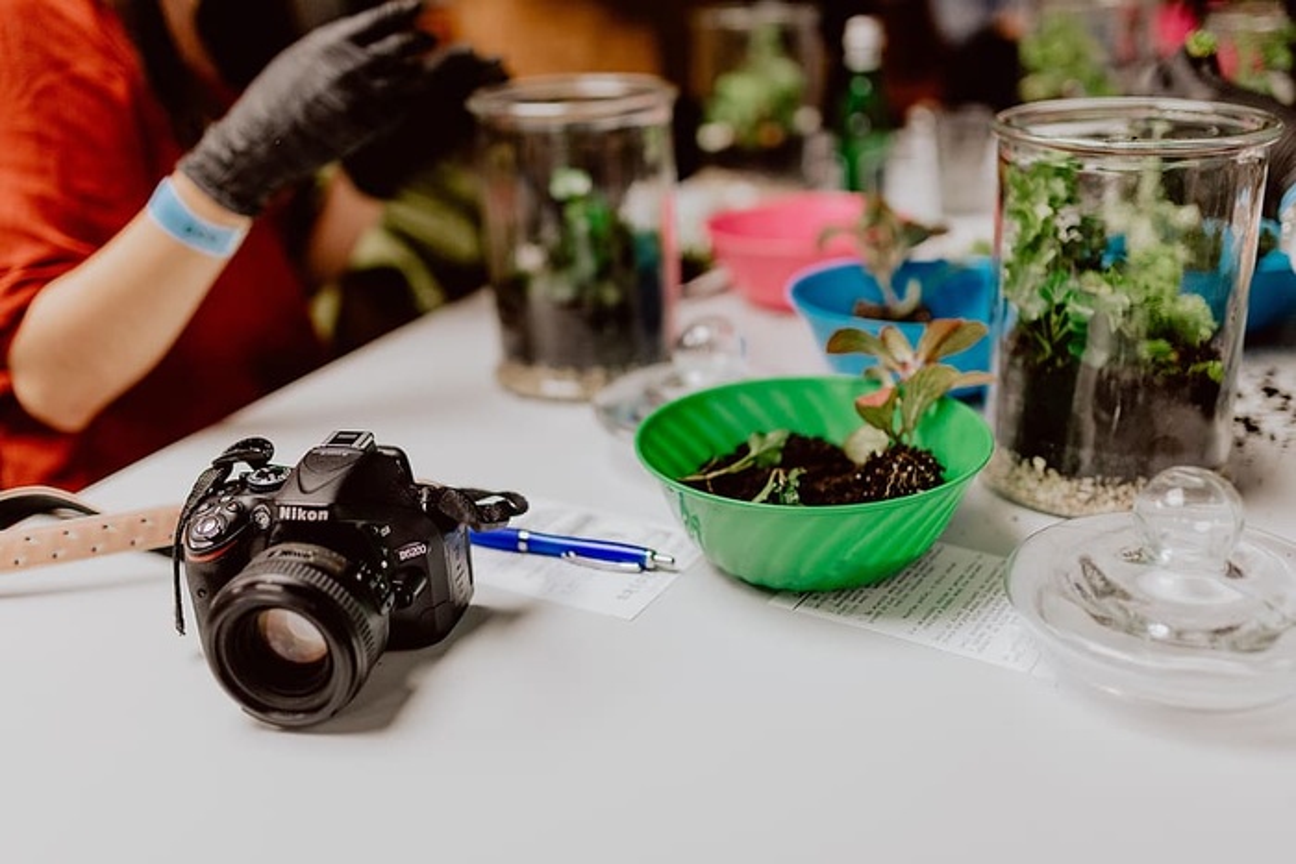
1. Find the true width of the blue and silver pen.
0.012 metres
2. How wide must the gripper open to fit around the glass jar terrarium at (1119,291)?
0.122 metres
3. Would you mind estimating how wide the black dslr camera is?
0.113 metres
4. At what distance from the camera does the white paper card at (934,607) appear?
0.862 metres
